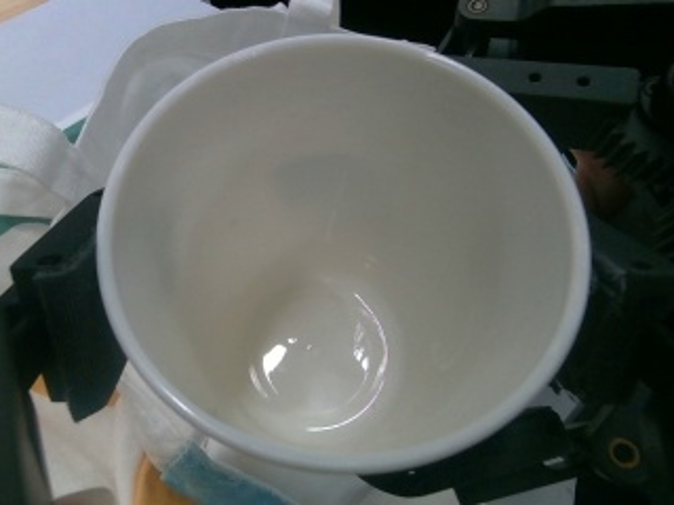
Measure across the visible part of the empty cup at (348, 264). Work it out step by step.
Physical size ≈ 7.6 cm
Endpoints: (108, 315), (584, 215)
Size in the image = √((584 - 108)² + (315 - 215)²) = 486 px
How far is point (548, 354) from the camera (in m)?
0.066
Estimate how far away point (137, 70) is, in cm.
21.9
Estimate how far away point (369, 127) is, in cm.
9.9
